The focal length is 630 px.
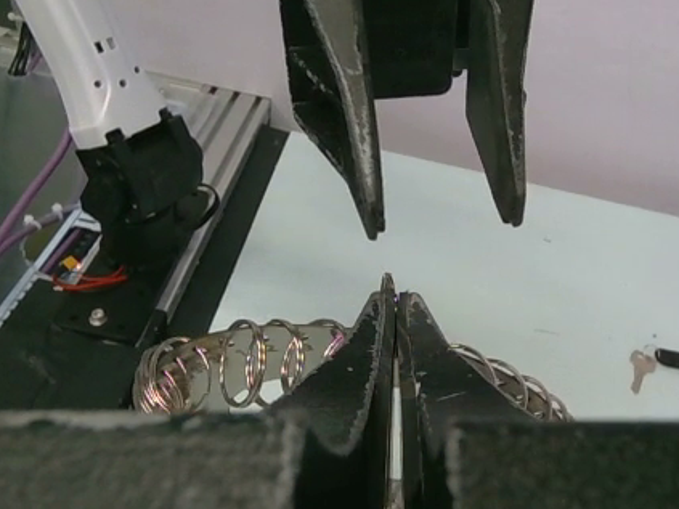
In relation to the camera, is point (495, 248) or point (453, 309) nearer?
point (453, 309)

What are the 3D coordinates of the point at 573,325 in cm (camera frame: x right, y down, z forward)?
(24.0, 7.3, 62.5)

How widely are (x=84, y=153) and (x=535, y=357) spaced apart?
1.418 feet

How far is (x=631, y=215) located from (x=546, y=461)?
2.700 ft

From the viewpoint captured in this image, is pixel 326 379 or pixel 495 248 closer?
pixel 326 379

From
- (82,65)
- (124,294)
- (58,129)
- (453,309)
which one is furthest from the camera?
(58,129)

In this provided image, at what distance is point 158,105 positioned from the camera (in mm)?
514

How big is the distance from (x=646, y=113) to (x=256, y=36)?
0.491 m

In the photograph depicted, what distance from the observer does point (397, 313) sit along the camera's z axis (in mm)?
125

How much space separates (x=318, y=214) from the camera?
2.270ft

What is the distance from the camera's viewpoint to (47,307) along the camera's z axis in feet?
1.827

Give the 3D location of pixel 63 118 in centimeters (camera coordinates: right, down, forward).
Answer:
(-31.7, -15.8, 75.1)

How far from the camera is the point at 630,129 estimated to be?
2.483ft

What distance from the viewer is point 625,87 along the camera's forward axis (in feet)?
2.366

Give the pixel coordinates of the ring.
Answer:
[227, 365]

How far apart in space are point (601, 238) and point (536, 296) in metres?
0.149

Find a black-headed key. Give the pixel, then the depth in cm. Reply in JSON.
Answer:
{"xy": [663, 362], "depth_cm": 60.1}

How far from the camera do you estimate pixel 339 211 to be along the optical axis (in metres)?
0.699

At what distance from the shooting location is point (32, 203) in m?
0.647
